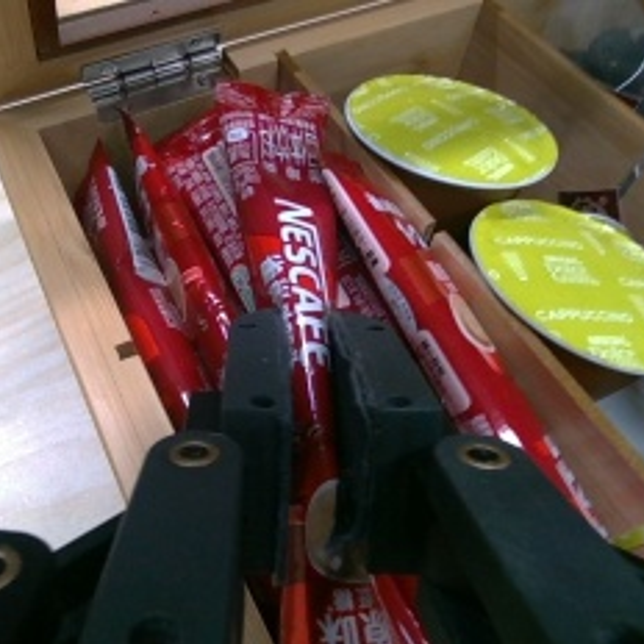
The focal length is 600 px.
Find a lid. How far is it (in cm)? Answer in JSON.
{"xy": [587, 287], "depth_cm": 12.4}
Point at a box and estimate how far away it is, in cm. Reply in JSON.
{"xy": [301, 45], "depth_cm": 16.3}
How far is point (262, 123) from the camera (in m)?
0.117
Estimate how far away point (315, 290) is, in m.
0.099
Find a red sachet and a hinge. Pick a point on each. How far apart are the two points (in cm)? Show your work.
Red sachet: at (201, 292), depth ≈ 11.3 cm
Hinge: at (154, 76), depth ≈ 15.3 cm
Gap across the image ≈ 6.0 cm
Depth gap = 15.3 - 11.3 = 4.0 cm
Total distance = √(gap across the image² + depth gap²) = √(6.0² + 4.0²) = 7.2 cm
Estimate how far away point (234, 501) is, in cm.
6.2
